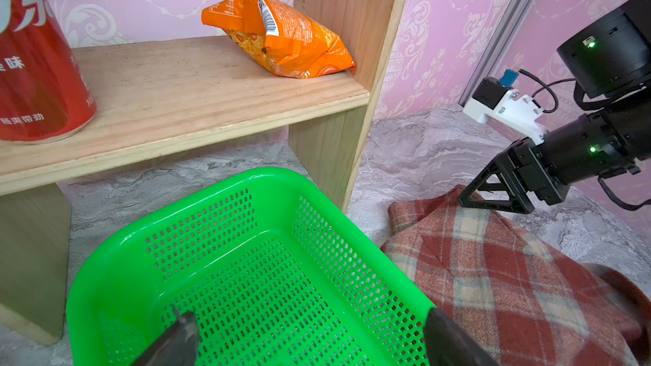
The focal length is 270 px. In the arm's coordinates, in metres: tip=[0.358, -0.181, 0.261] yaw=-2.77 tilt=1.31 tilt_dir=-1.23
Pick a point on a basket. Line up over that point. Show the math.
Basket: pixel (265, 175)
Where the gripper would land: below the image
Error right in the image ~ -0.048 m
Error up in the image ~ 0.232 m
Image right, in the arm's axes = (cos(yaw), sin(yaw)) = (cos(-2.77), sin(-2.77)) = (-0.932, -0.363)
Image up, in the arm's axes = (-sin(yaw), cos(yaw)) = (0.363, -0.932)
Move = error right * image right + error up * image up = -0.048 * (-0.932, -0.363) + 0.232 * (0.363, -0.932) = (0.129, -0.199) m
New position = tip + move = (0.358, -0.181) + (0.129, -0.199) = (0.487, -0.380) m
Length of the move = sqrt(0.129**2 + (-0.199)**2) = 0.237 m
Lined up already (within 0.02 m)? 0.237 >= 0.02, so no
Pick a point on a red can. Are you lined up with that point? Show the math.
Red can: pixel (6, 41)
Where the gripper would land: below the image
Error right in the image ~ -0.178 m
Error up in the image ~ 0.121 m
Image right, in the arm's axes = (cos(yaw), sin(yaw)) = (cos(-2.77), sin(-2.77)) = (-0.932, -0.363)
Image up, in the arm's axes = (-sin(yaw), cos(yaw)) = (0.363, -0.932)
Move = error right * image right + error up * image up = -0.178 * (-0.932, -0.363) + 0.121 * (0.363, -0.932) = (0.210, -0.048) m
New position = tip + move = (0.358, -0.181) + (0.210, -0.048) = (0.568, -0.229) m
Length of the move = sqrt(0.210**2 + (-0.048)**2) = 0.215 m
Lined up (within 0.02 m)? 0.215 >= 0.02, so no
